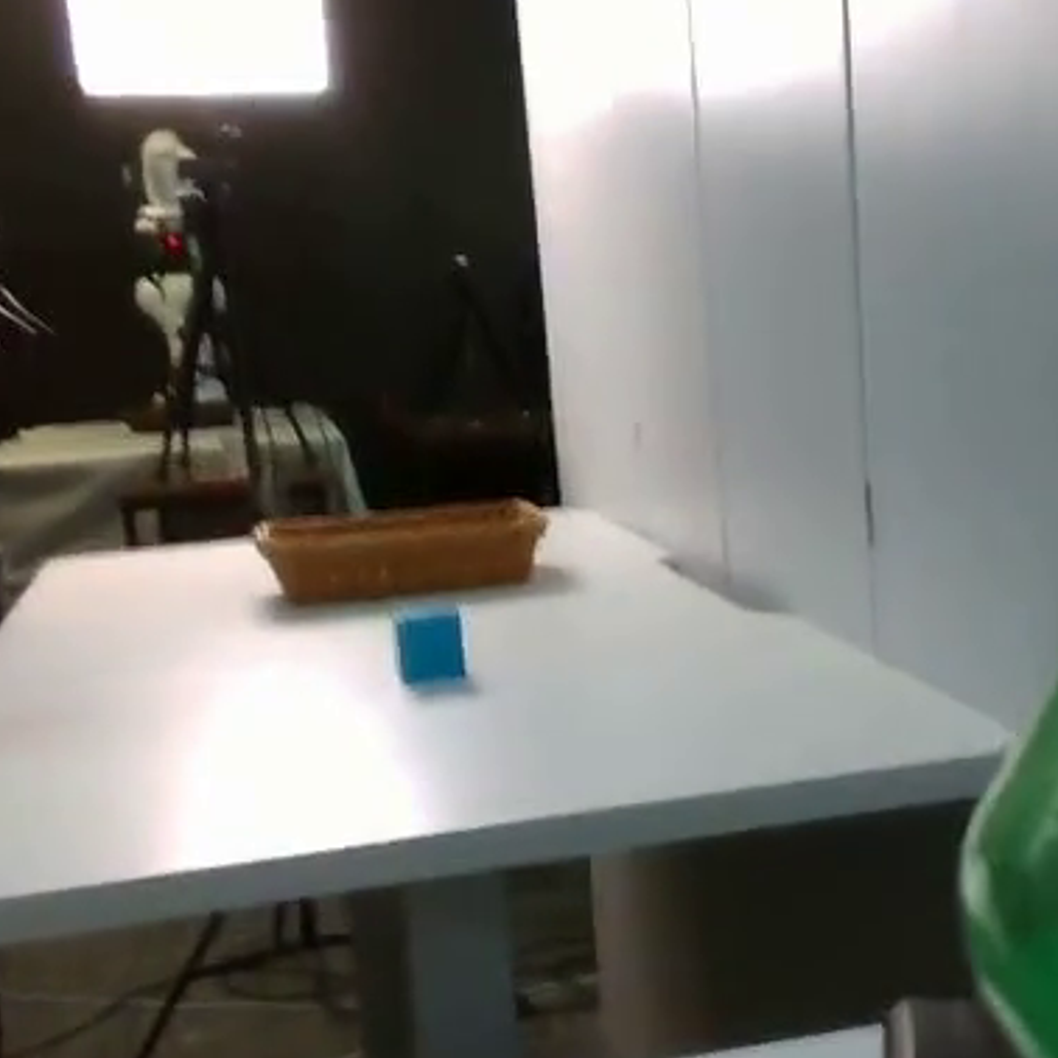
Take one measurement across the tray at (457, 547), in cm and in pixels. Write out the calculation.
Actual size ≈ 27.8 cm
Edge pixels: (268, 563), (539, 541)
Size in the image = √((539 - 268)² + (563 - 541)²) = 272 px
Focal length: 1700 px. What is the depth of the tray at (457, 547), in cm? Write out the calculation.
Distance from the camera = focal length · actual size / size in the image = 1700 · 27.8 / 272 = 173.8 cm
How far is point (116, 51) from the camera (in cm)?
250.6
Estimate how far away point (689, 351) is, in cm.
176.1
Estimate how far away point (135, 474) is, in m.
3.848
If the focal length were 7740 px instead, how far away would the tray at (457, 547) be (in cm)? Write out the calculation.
Distance from the camera = focal length · actual size / size in the image = 7740 · 27.8 / 272 = 791.1 cm
